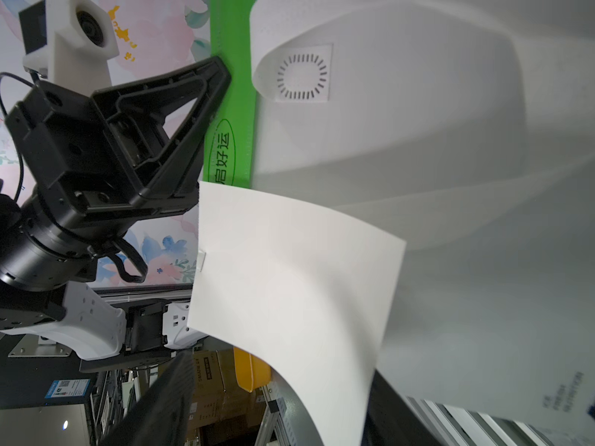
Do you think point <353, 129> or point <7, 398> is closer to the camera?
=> Point <353, 129>.
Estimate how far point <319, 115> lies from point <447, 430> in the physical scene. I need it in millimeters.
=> Around 375 mm.
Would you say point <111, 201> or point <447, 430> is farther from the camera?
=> Point <447, 430>.
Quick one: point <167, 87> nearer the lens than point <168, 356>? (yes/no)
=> Yes.
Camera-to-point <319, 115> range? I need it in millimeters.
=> Around 125 mm.
